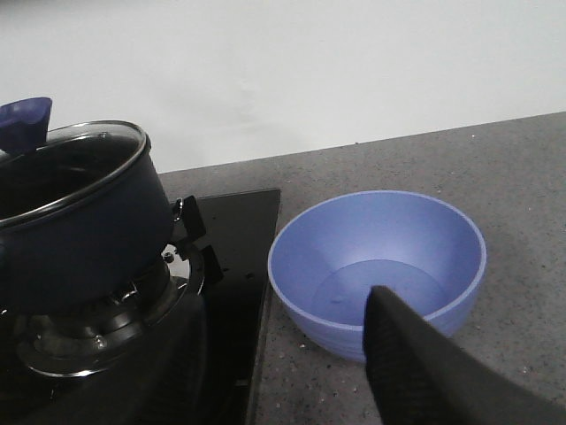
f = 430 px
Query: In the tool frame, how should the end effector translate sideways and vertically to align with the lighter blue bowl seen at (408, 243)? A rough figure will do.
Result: right: 0.11 meters, then down: 0.09 meters
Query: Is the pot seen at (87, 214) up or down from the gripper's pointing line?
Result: down
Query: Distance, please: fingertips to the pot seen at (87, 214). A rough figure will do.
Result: 0.23 meters
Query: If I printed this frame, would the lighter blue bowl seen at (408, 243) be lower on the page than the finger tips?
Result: no
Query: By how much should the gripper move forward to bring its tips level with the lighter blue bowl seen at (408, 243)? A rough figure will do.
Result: 0.23 meters
